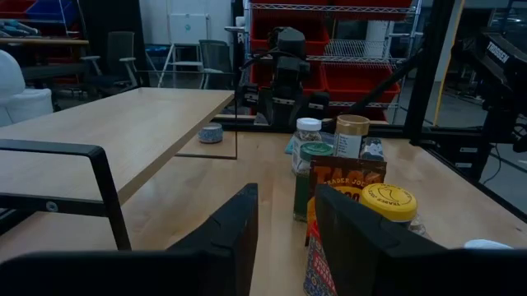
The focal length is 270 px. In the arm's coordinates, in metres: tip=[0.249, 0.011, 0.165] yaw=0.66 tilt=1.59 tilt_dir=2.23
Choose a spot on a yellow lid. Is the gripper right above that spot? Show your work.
Yellow lid: at (387, 198)
Where the gripper would land: below the image
Offset right in the image ≈ 0.101 m
Offset up in the image ≈ 0.115 m
Image right, in the arm's axes = (cos(yaw), sin(yaw)) = (cos(0.66), sin(0.66)) = (0.790, 0.613)
Image up, in the arm's axes = (-sin(yaw), cos(yaw)) = (-0.613, 0.790)
Move = offset right × image right + offset up × image up = 0.101 × (0.790, 0.613) + 0.115 × (-0.613, 0.790) = (0.009, 0.153) m
Goal = tip + move = (0.249, 0.011) + (0.009, 0.153) = (0.258, 0.164) m
Distance to move = √(0.009² + 0.153²) = 0.153 m
Lined up (within 0.02 m)? 0.153 ≥ 0.02, so no
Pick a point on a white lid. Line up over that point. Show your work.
White lid: at (310, 124)
Where the gripper would land: below the image
Offset right in the image ≈ 0.068 m
Offset up in the image ≈ 0.362 m
Image right, in the arm's axes = (cos(yaw), sin(yaw)) = (cos(0.66), sin(0.66)) = (0.790, 0.613)
Image up, in the arm's axes = (-sin(yaw), cos(yaw)) = (-0.613, 0.790)
Move = offset right × image right + offset up × image up = 0.068 × (0.790, 0.613) + 0.362 × (-0.613, 0.790) = (-0.168, 0.328) m
Goal = tip + move = (0.249, 0.011) + (-0.168, 0.328) = (0.081, 0.339) m
Distance to move = √((-0.168)² + 0.328²) = 0.369 m
Lined up to begin with (within 0.02 m)? 0.369 ≥ 0.02, so no
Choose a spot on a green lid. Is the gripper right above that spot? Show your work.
Green lid: at (321, 149)
Where the gripper would land: below the image
Offset right in the image ≈ 0.066 m
Offset up in the image ≈ 0.241 m
Image right, in the arm's axes = (cos(yaw), sin(yaw)) = (cos(0.66), sin(0.66)) = (0.790, 0.613)
Image up, in the arm's axes = (-sin(yaw), cos(yaw)) = (-0.613, 0.790)
Move = offset right × image right + offset up × image up = 0.066 × (0.790, 0.613) + 0.241 × (-0.613, 0.790) = (-0.096, 0.231) m
Goal = tip + move = (0.249, 0.011) + (-0.096, 0.231) = (0.153, 0.242) m
Distance to move = √((-0.096)² + 0.231²) = 0.250 m
Lined up (within 0.02 m)? 0.250 ≥ 0.02, so no
